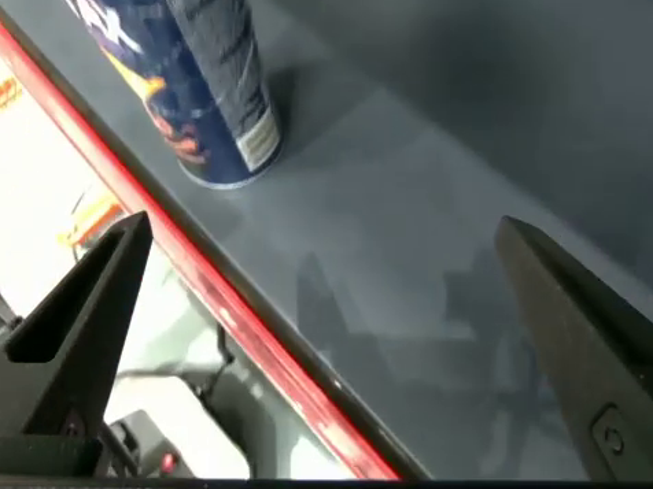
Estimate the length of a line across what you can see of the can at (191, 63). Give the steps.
Actual size ≈ 5.9 cm
Edge pixels: (141, 99), (252, 22)
Apparent size = √((252 − 141)² + (99 − 22)²) = 135 px
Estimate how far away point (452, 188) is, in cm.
26.0
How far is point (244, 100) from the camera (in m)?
0.22
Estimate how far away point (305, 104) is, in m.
0.29
